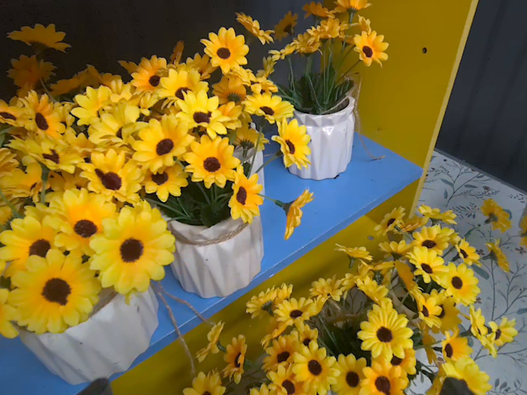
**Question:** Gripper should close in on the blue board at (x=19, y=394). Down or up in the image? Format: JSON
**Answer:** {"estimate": "down"}

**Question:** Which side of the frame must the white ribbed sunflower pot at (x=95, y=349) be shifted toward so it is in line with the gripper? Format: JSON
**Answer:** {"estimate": "right"}

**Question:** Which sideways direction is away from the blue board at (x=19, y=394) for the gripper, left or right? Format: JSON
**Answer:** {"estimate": "right"}

